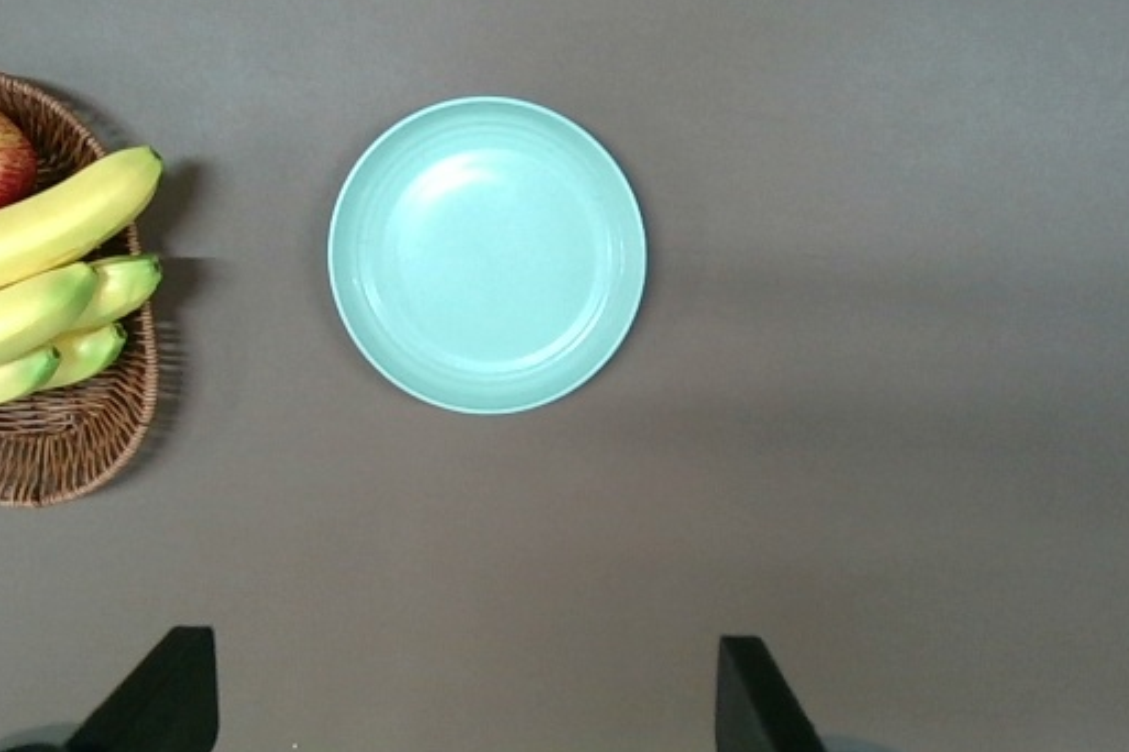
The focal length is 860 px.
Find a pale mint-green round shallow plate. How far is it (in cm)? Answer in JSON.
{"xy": [487, 240], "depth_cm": 55.2}
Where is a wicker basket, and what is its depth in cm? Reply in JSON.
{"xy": [47, 449], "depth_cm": 57.6}
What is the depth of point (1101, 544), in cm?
60.2
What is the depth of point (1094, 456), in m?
0.59
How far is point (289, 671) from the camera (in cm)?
62.6
